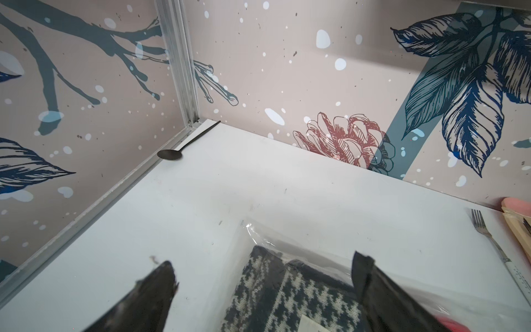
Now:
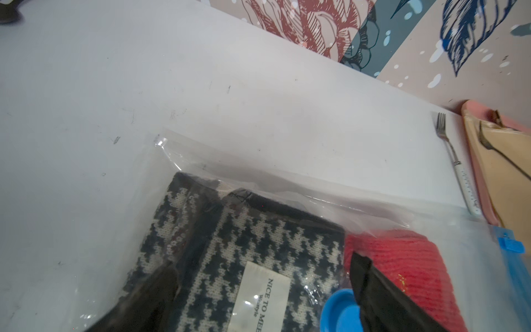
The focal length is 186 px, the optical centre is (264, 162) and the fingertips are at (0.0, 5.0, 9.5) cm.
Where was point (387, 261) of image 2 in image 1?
out of view
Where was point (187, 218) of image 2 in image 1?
[263, 275]
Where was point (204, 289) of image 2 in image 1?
[274, 327]
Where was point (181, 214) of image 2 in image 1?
[260, 272]
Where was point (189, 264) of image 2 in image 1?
[265, 307]
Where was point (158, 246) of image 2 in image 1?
[245, 293]
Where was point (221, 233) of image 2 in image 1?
[284, 289]
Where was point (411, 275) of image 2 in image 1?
out of view
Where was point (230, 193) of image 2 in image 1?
[289, 262]
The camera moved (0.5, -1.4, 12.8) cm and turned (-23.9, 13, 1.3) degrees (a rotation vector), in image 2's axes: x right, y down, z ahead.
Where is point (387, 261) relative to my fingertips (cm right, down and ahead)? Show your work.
In image 1: out of view, so can't triangulate
Depth by eye ≈ 18.3 cm
Right of the camera ≈ 12.1 cm
Down from the camera ≈ 9.2 cm
Offset = (right, down, depth) - fingertips = (12.1, 9.2, 18.3) - (0.0, 5.0, 9.5) = (12.1, 4.2, 8.8) cm
Would closing now pinch that exact spot? no
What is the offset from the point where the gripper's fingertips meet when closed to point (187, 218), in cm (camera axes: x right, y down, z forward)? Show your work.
In image 1: (263, 275)
Lens distortion: small
Corrected for the turn = (263, 275) rotated by (23.9, -13, -1.3) degrees = (224, 188)
Disparity in x = 224 - 187 = 37 px
Pixels from centre = 224 - 264 = -40 px
Depth = (focal length × move right - pixels from centre × move ahead) / disparity = (186 × 0.5 - (-40) × 12.8) / 37 = (93 - (-512)) / 37 = 605 / 37 = 16.4 cm
Right of the camera ≈ -6.8 cm
Down from the camera ≈ 4.6 cm
Offset = (right, down, depth) - fingertips = (-6.8, 4.6, 16.4) - (0.0, 5.0, 9.5) = (-6.8, -0.4, 6.9) cm
Would closing now pinch that exact spot? no
